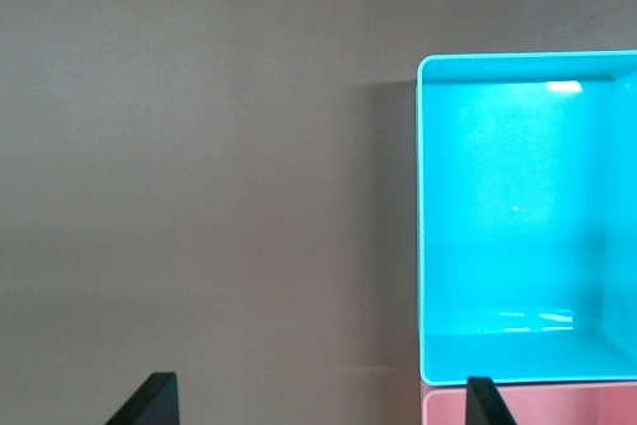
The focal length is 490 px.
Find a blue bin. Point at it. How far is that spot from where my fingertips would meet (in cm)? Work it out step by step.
Where the fingertips would meet: pixel (326, 387), depth ~ 16.4 cm
Blue bin: pixel (547, 149), depth ~ 55.3 cm
Forward = object depth - fingertip depth = 55.3 - 16.4 = 38.9 cm
Right of the fingertips ~ 22.3 cm
Down from the fingertips ~ -12.6 cm
Total distance = sqrt(forward**2 + right**2 + down**2) = sqrt(38.9**2 + 22.3**2 + (-12.6)**2) = 46.6 cm
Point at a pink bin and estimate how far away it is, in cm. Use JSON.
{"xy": [608, 421], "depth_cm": 57.2}
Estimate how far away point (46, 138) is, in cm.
55.4
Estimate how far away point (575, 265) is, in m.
0.570
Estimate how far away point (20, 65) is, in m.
0.543
